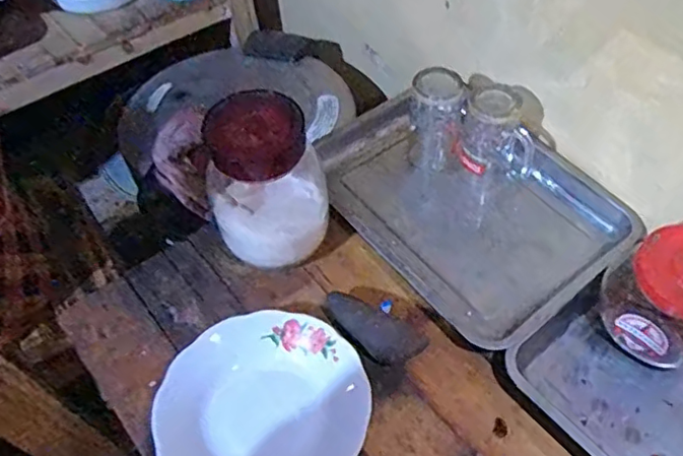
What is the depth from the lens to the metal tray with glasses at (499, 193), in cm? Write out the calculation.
Opposite edges: (386, 101), (566, 304)
Actual size across the view ≈ 34.3 cm
Size in pixels = √((566 − 386)² + (304 − 101)²) = 271 px
Focal length ≈ 610 px
Depth = focal length × actual size / size in pixels = 610 × 34.3 / 271 = 77.2 cm
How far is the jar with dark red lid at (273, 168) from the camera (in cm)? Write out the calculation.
Opposite edges: (242, 91), (287, 266)
Actual size across the view ≈ 20.4 cm
Size in pixels = √((287 − 242)² + (266 − 91)²) = 181 px
Depth = focal length × actual size / size in pixels = 610 × 20.4 / 181 = 68.8 cm
